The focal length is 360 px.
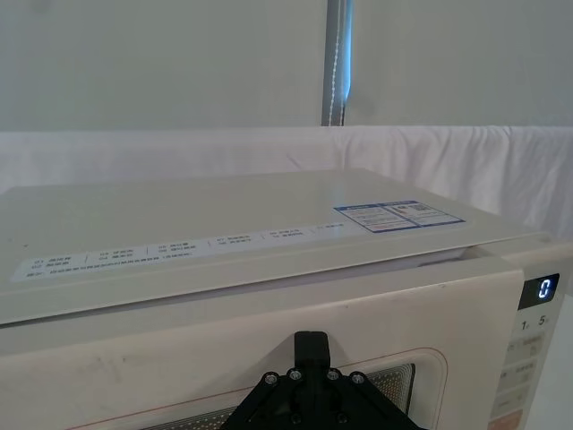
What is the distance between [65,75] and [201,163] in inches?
14.28

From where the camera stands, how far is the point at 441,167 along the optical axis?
637 mm

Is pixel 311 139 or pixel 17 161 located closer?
pixel 17 161

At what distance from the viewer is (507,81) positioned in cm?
91.2

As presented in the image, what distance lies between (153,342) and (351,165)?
1.506 ft

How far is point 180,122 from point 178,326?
24.58 inches

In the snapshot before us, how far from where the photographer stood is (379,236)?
257 millimetres

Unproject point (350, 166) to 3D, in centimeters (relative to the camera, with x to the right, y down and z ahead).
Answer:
(9.8, -7.9, 56.7)

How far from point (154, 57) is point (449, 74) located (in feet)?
2.236

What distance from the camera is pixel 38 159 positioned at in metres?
0.424

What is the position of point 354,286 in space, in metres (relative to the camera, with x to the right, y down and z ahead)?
(0.035, 0.037, 0.188)

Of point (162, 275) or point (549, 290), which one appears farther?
point (549, 290)

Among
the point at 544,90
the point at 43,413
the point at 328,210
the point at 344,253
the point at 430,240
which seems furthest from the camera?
the point at 544,90

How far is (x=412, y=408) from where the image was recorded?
0.214m

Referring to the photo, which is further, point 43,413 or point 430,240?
point 430,240

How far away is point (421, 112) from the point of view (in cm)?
87.8

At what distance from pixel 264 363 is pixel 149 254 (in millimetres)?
97

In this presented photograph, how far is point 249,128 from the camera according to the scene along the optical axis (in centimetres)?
52.0

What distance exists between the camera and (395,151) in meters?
0.594

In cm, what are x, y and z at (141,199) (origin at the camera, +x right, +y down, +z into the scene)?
(-13.9, -1.5, 33.2)

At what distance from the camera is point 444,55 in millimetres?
845

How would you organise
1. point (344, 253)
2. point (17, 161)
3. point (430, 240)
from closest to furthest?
point (344, 253)
point (430, 240)
point (17, 161)

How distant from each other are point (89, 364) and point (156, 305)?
0.121 ft
